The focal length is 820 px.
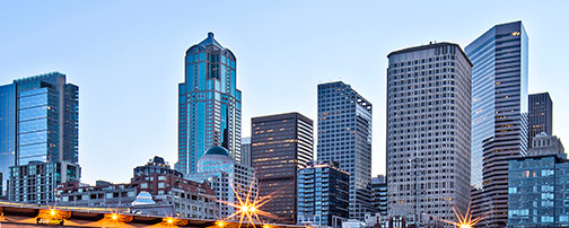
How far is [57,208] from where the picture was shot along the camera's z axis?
66.1 metres

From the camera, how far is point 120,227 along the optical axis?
7250 cm

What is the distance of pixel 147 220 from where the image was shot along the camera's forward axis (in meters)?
73.0

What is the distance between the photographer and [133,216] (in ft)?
235

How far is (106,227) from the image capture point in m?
71.9

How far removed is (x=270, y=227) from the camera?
79190 millimetres

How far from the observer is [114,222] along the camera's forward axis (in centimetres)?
7215

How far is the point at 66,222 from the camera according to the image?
70142 mm
